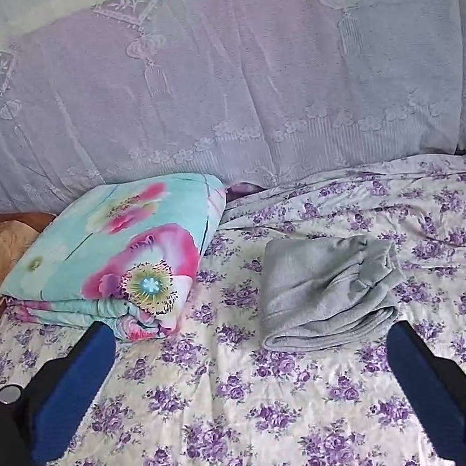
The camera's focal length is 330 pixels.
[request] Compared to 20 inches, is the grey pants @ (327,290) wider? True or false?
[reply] False
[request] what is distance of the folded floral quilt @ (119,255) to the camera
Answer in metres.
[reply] Approx. 0.587 metres
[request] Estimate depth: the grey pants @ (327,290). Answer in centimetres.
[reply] Approx. 50.0 centimetres
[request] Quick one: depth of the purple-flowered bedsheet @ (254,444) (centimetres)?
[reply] Approx. 37.1 centimetres
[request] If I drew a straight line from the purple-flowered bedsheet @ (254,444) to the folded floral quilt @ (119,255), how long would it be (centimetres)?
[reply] Approx. 40.5 centimetres
